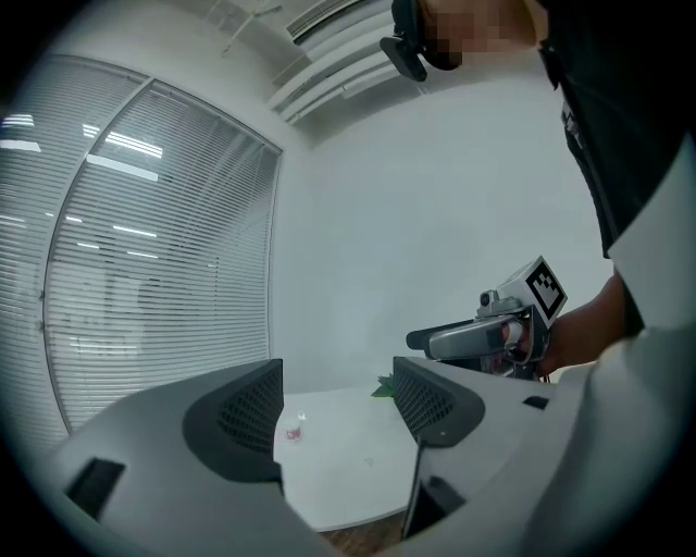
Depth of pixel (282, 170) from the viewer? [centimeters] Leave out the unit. 106
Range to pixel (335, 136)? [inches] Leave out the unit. 47
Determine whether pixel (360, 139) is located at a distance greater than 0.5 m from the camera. Yes.
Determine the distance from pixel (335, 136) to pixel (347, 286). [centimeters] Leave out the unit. 134
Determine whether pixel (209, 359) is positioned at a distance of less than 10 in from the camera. No.
